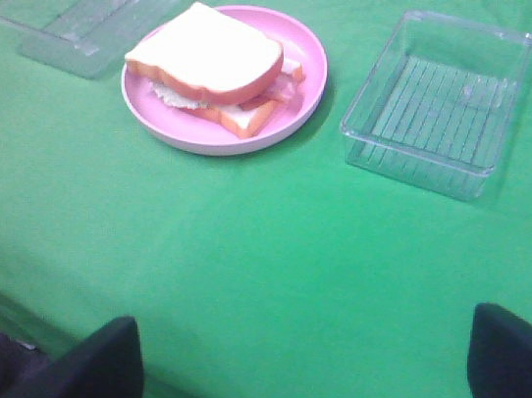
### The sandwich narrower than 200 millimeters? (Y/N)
Y

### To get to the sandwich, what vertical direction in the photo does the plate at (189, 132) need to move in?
Up

